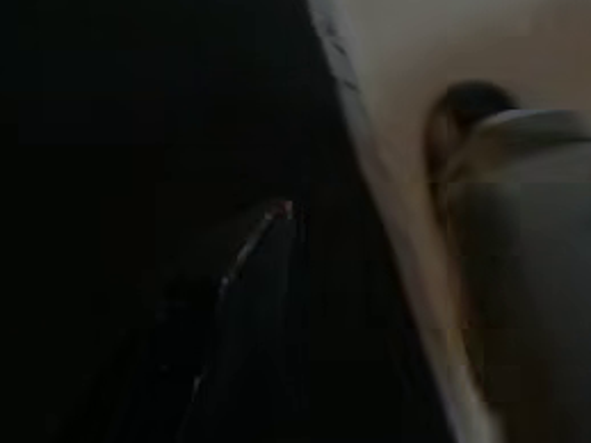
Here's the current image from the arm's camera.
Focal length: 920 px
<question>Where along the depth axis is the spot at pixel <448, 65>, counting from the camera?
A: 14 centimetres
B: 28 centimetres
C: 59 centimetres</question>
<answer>C: 59 centimetres</answer>
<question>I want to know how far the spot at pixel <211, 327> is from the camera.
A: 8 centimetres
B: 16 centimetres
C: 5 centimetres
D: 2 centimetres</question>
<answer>A: 8 centimetres</answer>
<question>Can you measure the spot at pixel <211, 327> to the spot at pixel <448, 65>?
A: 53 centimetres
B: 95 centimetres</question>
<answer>A: 53 centimetres</answer>
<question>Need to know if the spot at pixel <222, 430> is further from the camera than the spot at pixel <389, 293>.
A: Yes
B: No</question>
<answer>B: No</answer>
